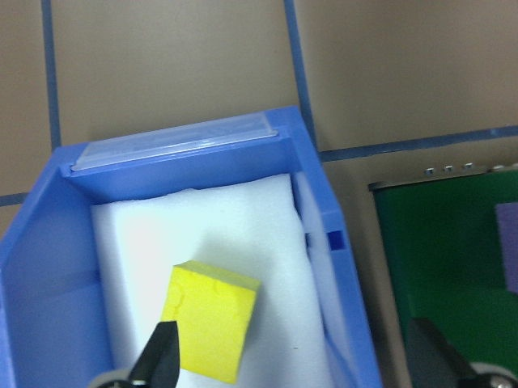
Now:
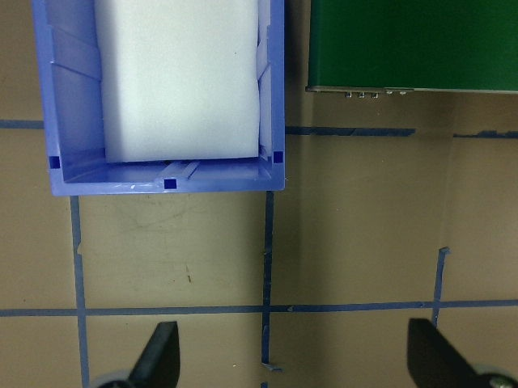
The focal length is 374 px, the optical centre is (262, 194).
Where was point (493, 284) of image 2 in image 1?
out of view
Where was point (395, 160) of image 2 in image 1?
out of view
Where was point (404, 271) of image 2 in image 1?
out of view
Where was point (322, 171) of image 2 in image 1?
out of view
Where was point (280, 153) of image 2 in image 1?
out of view
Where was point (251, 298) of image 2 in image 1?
out of view
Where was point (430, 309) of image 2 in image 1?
out of view
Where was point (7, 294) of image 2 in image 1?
out of view
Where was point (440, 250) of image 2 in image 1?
out of view
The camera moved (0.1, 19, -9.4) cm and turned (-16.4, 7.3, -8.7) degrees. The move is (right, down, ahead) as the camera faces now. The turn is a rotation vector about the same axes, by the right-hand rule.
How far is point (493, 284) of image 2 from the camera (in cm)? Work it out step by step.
Match in image 1: out of view, so can't triangulate
Depth by eye ≈ 53.3 cm
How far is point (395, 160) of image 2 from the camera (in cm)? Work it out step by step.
Match in image 1: out of view, so can't triangulate
Depth by eye ≈ 48.7 cm
